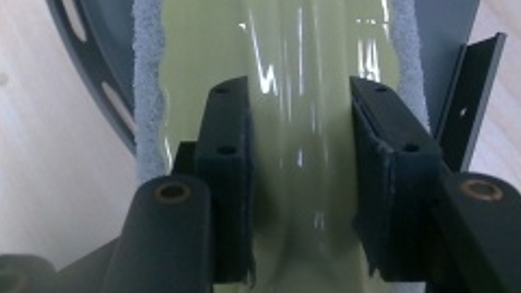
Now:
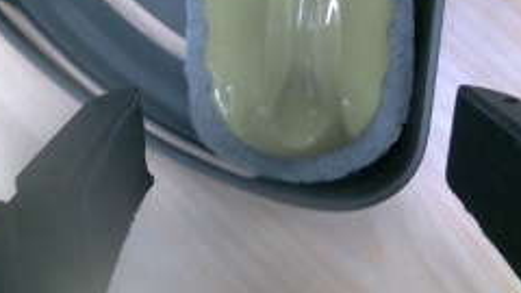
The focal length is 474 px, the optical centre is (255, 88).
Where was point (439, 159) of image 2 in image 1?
hidden
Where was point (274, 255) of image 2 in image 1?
out of view
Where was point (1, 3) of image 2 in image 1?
[104, 84]
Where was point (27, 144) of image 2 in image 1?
[95, 196]
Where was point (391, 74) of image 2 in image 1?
hidden
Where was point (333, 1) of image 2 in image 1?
hidden
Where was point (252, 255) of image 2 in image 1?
out of view
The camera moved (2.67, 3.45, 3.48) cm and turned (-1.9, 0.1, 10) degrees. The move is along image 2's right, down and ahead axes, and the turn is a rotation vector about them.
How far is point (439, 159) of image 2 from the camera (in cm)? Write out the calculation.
Same point in image 1: hidden, so can't triangulate
Depth ≈ 18.8 cm
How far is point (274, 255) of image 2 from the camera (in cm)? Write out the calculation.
Same point in image 1: out of view, so can't triangulate
Depth ≈ 19.1 cm
